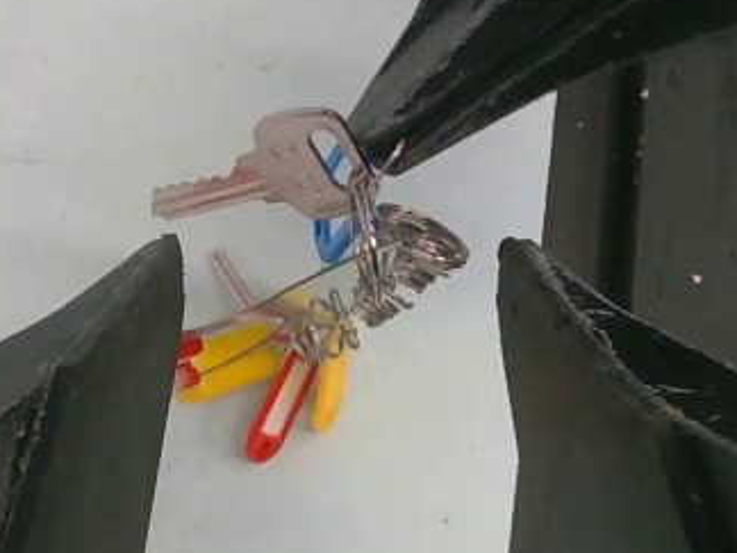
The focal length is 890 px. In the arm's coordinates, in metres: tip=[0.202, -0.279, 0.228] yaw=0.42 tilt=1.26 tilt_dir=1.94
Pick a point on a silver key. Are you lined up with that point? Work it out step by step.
Silver key: pixel (285, 169)
Spot straight below the gripper: (256, 398)
Gap right in the picture ≈ -0.007 m (measured in the arm's xy plane; from this camera angle, the point appears right of the landing spot)
Gap up in the picture ≈ 0.025 m
Picture right, in the arm's axes = (cos(yaw), sin(yaw)) = (cos(0.42), sin(0.42)) = (0.913, 0.408)
Picture up, in the arm's axes = (-sin(yaw), cos(yaw)) = (-0.408, 0.913)
Move = gap right × picture right + gap up × picture up = -0.007 × (0.913, 0.408) + 0.025 × (-0.408, 0.913) = (-0.017, 0.020) m
New position = tip + move = (0.202, -0.279) + (-0.017, 0.020) = (0.185, -0.259) m
Distance to move = √((-0.017)² + 0.020²) = 0.026 m
Lined up (within 0.02 m)? 0.026 ≥ 0.02, so no
